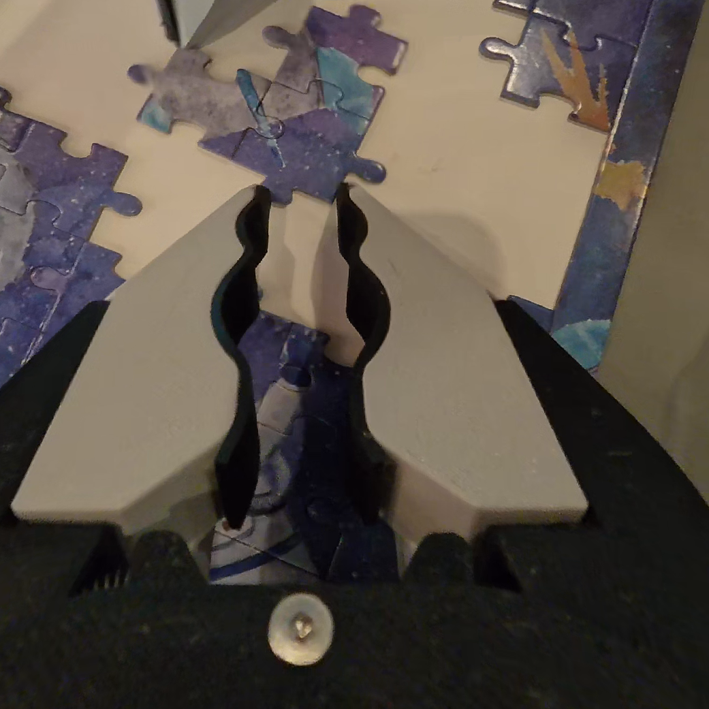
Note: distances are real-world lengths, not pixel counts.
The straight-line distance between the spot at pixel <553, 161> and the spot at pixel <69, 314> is 14.0 cm.
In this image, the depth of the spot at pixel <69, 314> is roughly 14.4 cm.
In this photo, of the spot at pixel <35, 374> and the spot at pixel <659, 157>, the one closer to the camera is the spot at pixel <35, 374>.
